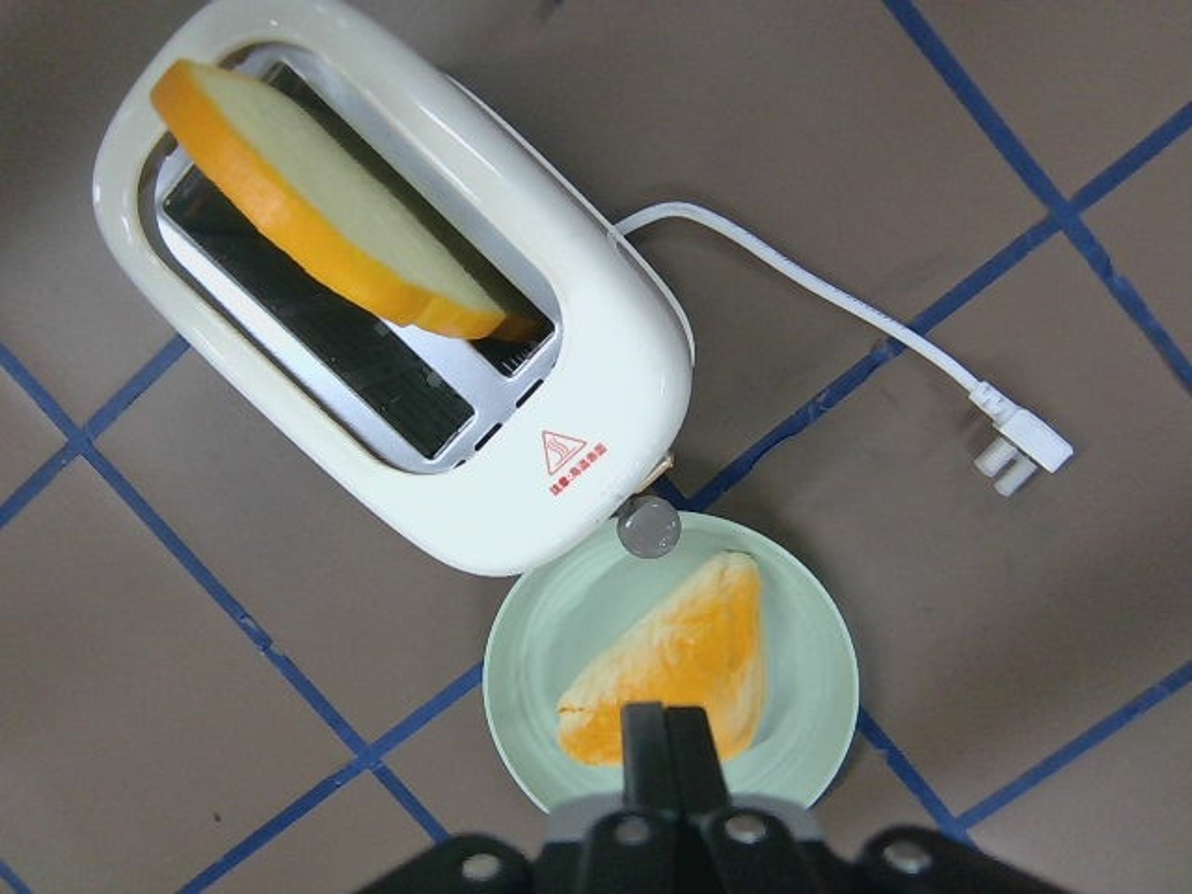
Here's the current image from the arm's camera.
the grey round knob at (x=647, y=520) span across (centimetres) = 2.4
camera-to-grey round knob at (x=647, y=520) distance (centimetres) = 32.7
